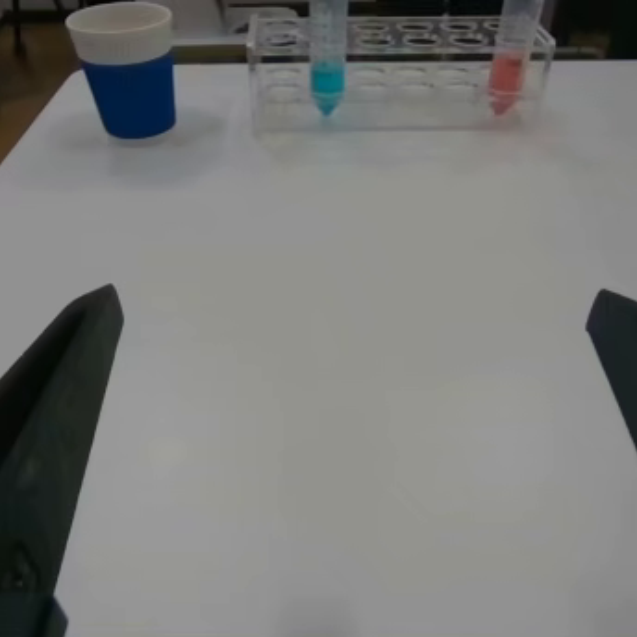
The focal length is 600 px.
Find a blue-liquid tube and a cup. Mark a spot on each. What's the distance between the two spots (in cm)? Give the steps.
Blue-liquid tube: at (328, 76), depth: about 47.1 cm
Cup: at (136, 102), depth: about 45.6 cm
Gap in the image plane: about 15.0 cm
Depth gap = 47.1 - 45.6 = 1.5 cm
Distance = sqrt(gap in the image plane^2 + depth gap^2) = sqrt(15.0^2 + 1.5^2) = 15.1 cm
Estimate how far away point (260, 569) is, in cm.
23.3
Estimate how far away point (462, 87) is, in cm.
50.3
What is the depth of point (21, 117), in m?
2.220
